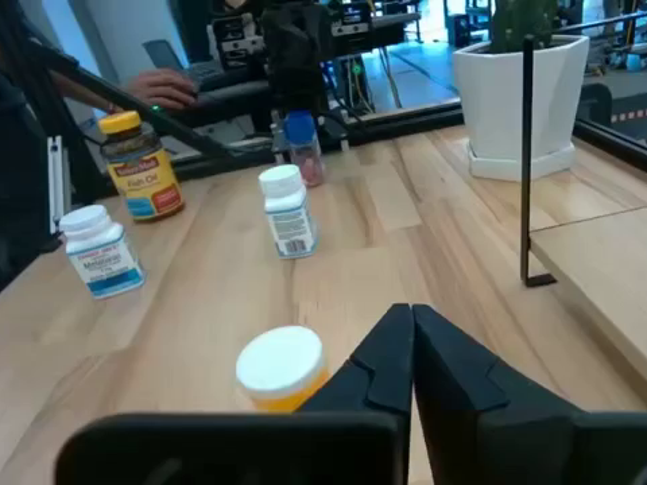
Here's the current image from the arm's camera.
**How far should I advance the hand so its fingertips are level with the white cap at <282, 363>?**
8.6 centimeters

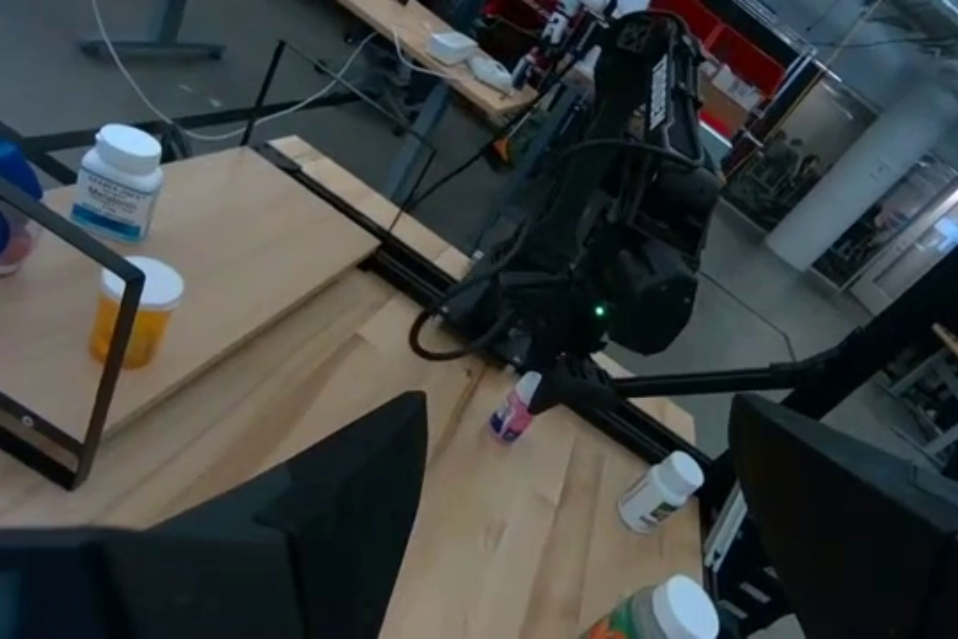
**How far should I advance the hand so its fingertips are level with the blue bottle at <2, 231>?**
26.0 centimeters

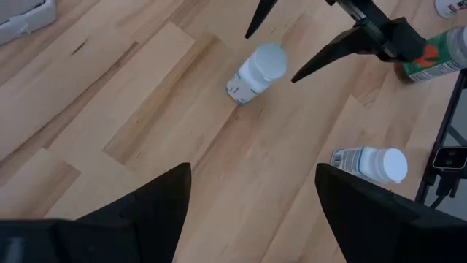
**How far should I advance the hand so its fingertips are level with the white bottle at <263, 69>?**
15.2 centimeters

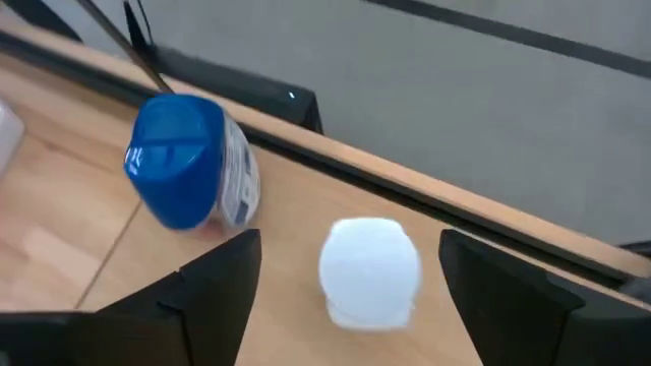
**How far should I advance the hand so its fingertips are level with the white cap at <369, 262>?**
1.6 centimeters

